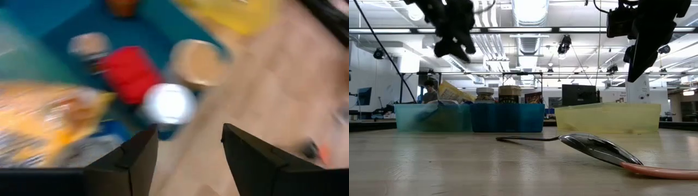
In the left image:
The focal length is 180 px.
in-plane offset from the gripper's centerline to the red-capped bottle at pixel (131, 73): left 6 cm and up 1 cm
the tan-lidded jar at pixel (199, 62) target offset from the jaw tips: right 2 cm, up 3 cm and forward 11 cm
the yellow snack bag at pixel (49, 118) offset from fingertips along pointing direction: 5 cm
the yellow snack bag at pixel (49, 118) L/R of the gripper: left
measured fingertip distance to the white-lidded jar at pixel (170, 103): 8 cm
